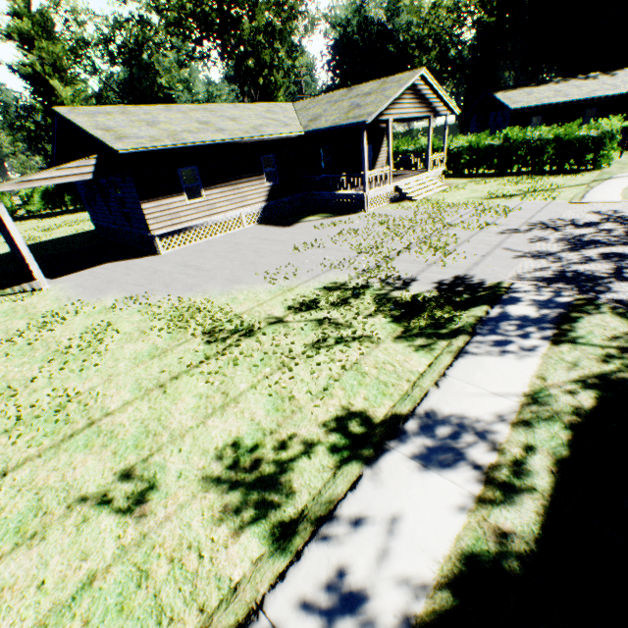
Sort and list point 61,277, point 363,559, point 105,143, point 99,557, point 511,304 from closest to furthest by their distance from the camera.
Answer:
point 363,559, point 99,557, point 511,304, point 105,143, point 61,277

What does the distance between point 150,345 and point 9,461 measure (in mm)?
3184

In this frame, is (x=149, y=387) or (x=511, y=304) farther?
(x=511, y=304)

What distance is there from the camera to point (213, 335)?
7.58m

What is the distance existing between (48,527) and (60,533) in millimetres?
229

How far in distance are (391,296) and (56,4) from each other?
2528 inches

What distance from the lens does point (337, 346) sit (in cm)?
660

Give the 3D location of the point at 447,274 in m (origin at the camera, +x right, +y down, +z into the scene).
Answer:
(3.90, -1.16, 9.14)

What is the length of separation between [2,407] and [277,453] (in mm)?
5839

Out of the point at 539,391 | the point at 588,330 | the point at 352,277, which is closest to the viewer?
the point at 539,391

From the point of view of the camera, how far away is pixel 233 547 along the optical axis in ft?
11.4

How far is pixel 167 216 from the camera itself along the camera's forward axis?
48.8 ft

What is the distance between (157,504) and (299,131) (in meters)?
18.6

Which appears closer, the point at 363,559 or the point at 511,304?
the point at 363,559

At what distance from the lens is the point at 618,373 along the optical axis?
4871 mm

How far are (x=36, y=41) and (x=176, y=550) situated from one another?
48253 millimetres

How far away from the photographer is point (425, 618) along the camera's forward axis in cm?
270

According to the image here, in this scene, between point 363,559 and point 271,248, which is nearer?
point 363,559

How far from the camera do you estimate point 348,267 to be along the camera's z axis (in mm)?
10516

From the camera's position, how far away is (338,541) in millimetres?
3307

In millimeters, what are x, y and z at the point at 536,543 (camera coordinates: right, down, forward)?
(2176, 2243, 3074)

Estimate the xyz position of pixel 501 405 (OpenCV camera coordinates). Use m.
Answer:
(2.75, 1.34, 4.60)

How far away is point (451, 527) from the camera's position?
3289 millimetres
